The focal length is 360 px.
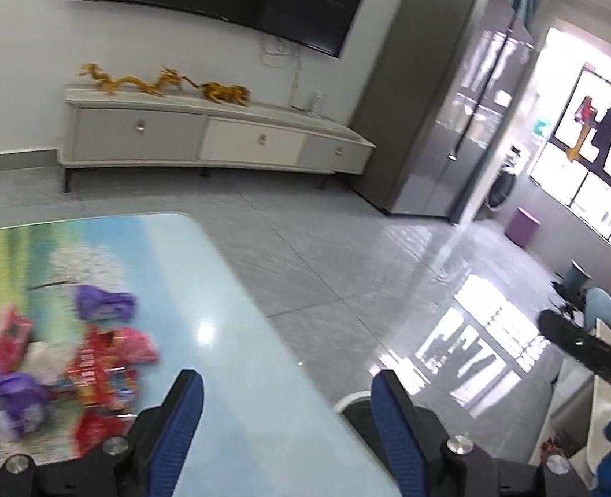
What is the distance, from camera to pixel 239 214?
1610mm

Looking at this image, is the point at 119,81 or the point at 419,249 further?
the point at 419,249

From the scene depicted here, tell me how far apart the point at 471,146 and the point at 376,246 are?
1.302 m

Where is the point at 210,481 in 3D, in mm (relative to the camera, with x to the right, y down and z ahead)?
(-73, 181, 227)

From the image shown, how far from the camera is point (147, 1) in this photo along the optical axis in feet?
3.828

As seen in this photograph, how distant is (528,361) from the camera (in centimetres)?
152.3

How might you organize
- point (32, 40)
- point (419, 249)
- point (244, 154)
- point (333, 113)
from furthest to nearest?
point (333, 113), point (419, 249), point (244, 154), point (32, 40)

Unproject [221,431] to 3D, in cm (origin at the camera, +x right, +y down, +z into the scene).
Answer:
(-7.2, 15.6, 26.9)

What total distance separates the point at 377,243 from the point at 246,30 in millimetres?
1354

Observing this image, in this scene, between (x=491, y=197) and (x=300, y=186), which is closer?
(x=300, y=186)

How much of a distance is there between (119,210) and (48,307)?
3.703 feet

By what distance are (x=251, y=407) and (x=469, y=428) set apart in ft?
3.397

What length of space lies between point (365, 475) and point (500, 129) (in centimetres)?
297.6

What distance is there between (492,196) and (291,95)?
2397mm

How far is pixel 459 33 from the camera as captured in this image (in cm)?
171.4

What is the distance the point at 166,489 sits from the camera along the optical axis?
0.066m

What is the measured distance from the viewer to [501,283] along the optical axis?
225.5 cm

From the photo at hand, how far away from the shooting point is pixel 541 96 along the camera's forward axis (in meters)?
2.941

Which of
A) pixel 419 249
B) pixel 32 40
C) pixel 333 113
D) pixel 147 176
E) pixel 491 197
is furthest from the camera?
pixel 491 197

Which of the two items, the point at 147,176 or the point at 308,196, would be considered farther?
the point at 308,196

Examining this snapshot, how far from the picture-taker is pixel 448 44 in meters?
1.790

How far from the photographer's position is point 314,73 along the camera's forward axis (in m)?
2.020

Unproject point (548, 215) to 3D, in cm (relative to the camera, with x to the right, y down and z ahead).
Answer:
(275.9, -44.1, 334.6)
